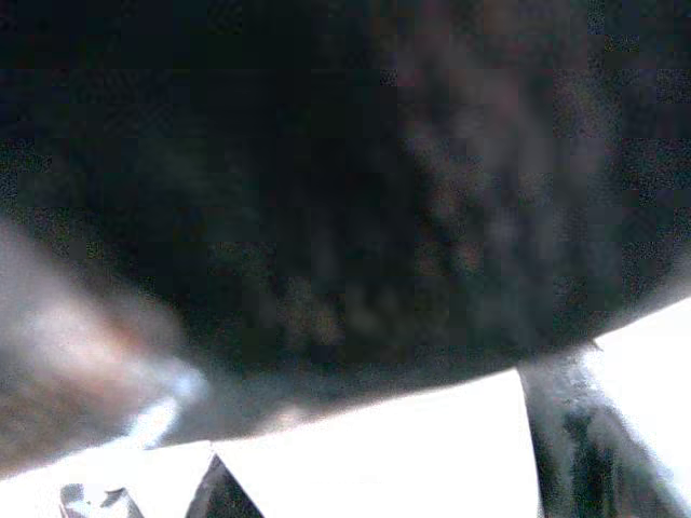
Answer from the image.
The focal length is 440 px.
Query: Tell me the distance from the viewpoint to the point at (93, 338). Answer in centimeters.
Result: about 4.6 cm
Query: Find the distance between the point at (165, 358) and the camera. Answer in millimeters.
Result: about 58 mm
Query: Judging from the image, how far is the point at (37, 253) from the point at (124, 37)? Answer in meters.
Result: about 0.023 m
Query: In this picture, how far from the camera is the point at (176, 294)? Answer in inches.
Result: about 2.2 in
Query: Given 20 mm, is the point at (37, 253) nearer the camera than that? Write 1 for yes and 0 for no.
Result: 0
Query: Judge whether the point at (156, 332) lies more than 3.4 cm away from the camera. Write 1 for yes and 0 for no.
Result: 1
